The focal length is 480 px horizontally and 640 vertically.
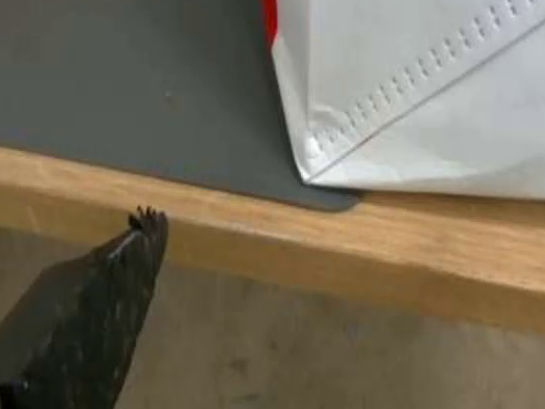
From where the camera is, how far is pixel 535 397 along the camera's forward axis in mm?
967

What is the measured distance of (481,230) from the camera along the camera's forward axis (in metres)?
0.176

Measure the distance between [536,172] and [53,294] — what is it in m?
0.150

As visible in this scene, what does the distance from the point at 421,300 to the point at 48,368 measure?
0.446ft

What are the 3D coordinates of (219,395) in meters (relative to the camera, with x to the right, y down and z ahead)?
(-0.104, 0.286, 0.958)

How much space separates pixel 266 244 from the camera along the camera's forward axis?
0.181m

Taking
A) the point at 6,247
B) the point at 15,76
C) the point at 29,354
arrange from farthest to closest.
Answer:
the point at 6,247
the point at 15,76
the point at 29,354

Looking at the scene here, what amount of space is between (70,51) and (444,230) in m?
0.182

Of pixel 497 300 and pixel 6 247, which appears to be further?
pixel 6 247

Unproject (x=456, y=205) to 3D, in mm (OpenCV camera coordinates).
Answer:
(72, 0, 181)

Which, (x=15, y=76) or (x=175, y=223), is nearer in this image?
(x=175, y=223)

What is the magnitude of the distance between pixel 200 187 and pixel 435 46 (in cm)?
9.7

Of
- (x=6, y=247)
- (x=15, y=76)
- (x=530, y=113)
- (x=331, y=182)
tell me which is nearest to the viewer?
(x=530, y=113)

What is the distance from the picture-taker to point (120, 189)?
19.3 centimetres

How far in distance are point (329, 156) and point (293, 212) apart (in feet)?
0.071

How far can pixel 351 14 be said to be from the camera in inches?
5.91

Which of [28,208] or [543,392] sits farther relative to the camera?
[543,392]

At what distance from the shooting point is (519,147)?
15.5cm

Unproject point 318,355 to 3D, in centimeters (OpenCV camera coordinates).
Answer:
(9.8, 24.1, 100.4)

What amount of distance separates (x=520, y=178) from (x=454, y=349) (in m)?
0.949

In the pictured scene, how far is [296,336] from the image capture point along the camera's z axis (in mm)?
1025

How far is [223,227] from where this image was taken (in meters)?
0.183

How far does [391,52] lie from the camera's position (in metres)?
0.152
